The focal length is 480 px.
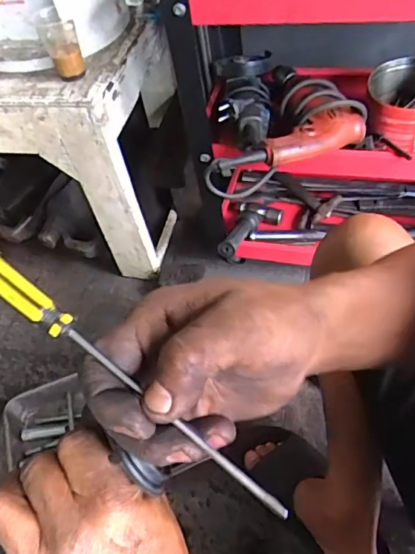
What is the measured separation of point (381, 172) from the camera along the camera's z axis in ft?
2.440

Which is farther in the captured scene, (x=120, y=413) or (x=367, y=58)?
(x=367, y=58)

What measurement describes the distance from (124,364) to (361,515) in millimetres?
522

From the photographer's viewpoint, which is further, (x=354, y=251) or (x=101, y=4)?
(x=101, y=4)

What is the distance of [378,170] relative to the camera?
0.741 m

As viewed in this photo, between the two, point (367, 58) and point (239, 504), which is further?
point (367, 58)

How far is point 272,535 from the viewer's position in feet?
2.318

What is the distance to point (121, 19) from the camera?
0.845m

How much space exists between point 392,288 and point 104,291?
82.7 cm

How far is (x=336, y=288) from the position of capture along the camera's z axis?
0.267 metres

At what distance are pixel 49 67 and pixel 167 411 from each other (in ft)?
2.516

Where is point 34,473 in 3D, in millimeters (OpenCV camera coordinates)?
(-94, 107, 262)

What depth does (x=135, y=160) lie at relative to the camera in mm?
1047

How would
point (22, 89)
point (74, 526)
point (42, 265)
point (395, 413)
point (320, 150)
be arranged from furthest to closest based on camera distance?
point (42, 265) → point (22, 89) → point (320, 150) → point (395, 413) → point (74, 526)

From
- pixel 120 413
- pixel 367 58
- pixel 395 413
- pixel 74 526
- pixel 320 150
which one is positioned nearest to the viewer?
pixel 120 413

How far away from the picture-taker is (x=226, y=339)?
7.89 inches

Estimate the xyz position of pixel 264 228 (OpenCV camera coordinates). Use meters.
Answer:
(0.122, -0.102, 1.015)

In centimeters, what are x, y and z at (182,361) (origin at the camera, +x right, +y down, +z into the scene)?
(-1.0, 3.5, 19.6)

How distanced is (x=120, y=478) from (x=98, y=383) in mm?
75

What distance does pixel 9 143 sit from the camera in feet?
2.724

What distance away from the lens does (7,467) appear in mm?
786

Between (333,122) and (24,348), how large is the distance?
0.726 m

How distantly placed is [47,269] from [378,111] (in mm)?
757
